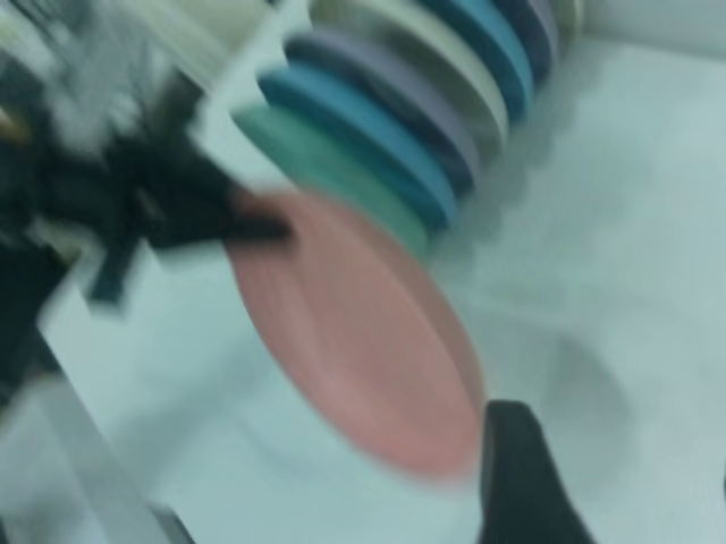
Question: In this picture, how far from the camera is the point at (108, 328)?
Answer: About 873 mm from the camera.

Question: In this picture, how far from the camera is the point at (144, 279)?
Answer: About 870 mm from the camera.

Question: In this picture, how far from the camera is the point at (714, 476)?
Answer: About 405 mm from the camera.

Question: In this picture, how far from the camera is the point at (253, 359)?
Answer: About 687 mm from the camera.

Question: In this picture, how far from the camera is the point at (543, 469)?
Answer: About 99 mm from the camera.

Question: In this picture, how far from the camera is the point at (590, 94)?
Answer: About 572 mm from the camera.

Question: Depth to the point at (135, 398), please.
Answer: I'd estimate 777 mm.

